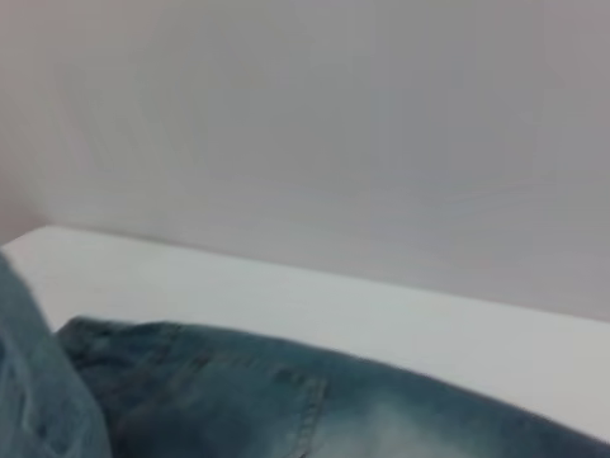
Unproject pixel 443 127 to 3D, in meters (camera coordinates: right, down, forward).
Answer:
(0.082, -0.060, 0.459)

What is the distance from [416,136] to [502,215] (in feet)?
0.232

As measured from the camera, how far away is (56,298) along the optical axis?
73.5 centimetres

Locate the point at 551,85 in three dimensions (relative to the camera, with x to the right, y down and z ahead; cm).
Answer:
(12.8, -7.4, 40.3)

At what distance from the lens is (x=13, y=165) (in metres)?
0.913

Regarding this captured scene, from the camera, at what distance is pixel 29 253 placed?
0.878 metres

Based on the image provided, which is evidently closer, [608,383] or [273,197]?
[608,383]

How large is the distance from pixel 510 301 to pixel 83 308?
1.274 feet

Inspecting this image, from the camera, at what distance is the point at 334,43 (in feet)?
1.574

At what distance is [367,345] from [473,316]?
0.073m

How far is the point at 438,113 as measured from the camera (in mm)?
455

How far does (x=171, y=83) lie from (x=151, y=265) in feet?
0.661

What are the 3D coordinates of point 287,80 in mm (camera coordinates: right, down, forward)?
(-12, -101, 525)

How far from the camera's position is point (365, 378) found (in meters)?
0.488

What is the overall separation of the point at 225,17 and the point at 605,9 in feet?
0.861

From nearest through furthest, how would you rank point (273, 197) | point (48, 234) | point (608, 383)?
point (608, 383) < point (273, 197) < point (48, 234)

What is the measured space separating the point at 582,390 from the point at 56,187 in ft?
2.102

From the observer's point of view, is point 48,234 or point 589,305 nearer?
point 589,305

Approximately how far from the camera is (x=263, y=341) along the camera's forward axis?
0.561 meters

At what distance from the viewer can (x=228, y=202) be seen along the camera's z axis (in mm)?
652

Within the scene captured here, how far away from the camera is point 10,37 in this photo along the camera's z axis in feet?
2.510

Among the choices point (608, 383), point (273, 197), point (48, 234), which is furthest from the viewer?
point (48, 234)

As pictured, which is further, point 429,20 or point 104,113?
point 104,113
